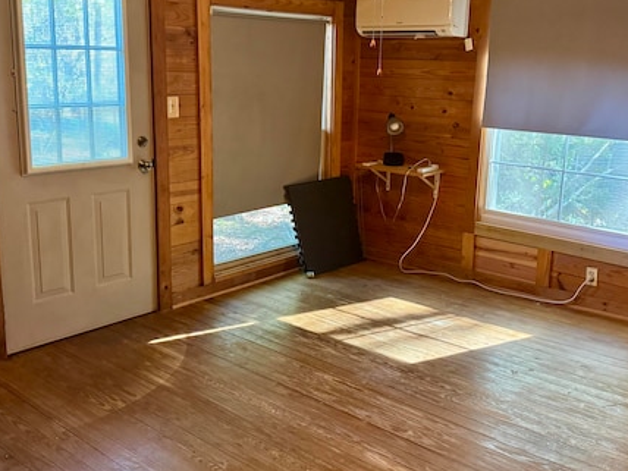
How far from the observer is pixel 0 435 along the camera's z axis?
8.84 ft

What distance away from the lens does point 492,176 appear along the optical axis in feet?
14.3

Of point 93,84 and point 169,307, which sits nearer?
point 93,84

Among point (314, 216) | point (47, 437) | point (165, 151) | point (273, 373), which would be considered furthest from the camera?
point (314, 216)

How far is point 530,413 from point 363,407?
0.75 m

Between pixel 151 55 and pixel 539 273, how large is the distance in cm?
281

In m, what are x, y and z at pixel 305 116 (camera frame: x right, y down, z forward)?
(-0.06, -0.89, 4.67)

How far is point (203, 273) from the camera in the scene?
4202 millimetres

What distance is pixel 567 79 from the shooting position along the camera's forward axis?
3722 mm

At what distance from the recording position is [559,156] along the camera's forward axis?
399cm

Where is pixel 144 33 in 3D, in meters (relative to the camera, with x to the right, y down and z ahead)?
(-0.96, -1.15, 3.56)

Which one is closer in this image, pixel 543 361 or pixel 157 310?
pixel 543 361

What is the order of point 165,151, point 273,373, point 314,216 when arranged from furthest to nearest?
point 314,216
point 165,151
point 273,373

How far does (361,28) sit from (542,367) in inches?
105

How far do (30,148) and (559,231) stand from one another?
3179mm

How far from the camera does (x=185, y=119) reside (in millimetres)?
3896

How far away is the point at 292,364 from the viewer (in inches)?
130

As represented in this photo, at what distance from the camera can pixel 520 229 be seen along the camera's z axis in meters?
4.23

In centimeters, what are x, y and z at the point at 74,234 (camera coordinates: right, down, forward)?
(-132, -1, 353)

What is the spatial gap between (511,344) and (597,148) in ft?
4.39

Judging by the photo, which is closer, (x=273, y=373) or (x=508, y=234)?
(x=273, y=373)

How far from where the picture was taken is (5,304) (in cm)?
332

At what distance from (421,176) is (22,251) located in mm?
2583
